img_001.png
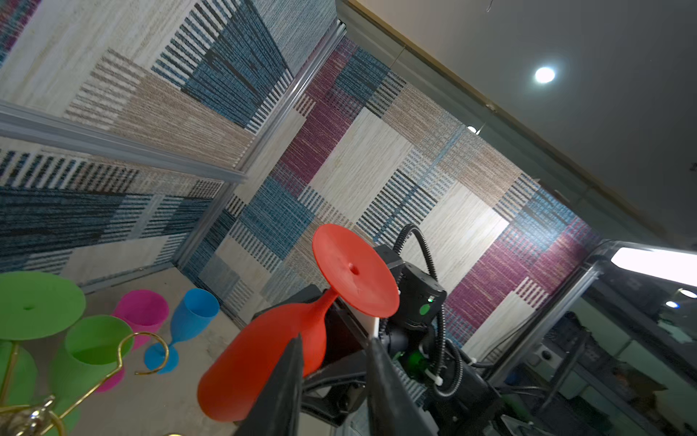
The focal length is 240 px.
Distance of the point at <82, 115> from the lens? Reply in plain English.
Somewhere near 38.7 cm.
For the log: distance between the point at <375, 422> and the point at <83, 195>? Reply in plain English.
Estimated: 64.9 cm.
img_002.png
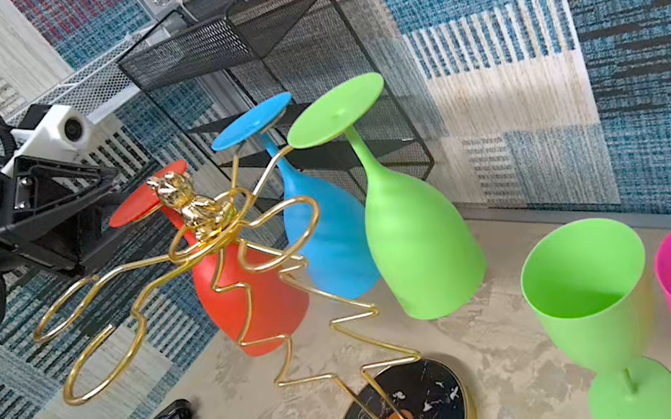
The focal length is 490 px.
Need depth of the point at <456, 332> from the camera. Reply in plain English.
Somewhere near 54.7 cm.
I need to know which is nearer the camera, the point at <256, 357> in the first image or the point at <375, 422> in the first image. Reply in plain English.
The point at <375, 422> in the first image is nearer the lens.
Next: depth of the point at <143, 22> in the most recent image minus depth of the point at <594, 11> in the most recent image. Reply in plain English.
About 45.1 cm further away.
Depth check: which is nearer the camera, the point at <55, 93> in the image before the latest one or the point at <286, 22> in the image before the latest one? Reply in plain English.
The point at <55, 93> in the image before the latest one is in front.
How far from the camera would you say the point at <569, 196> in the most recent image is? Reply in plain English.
Close to 58.8 cm.
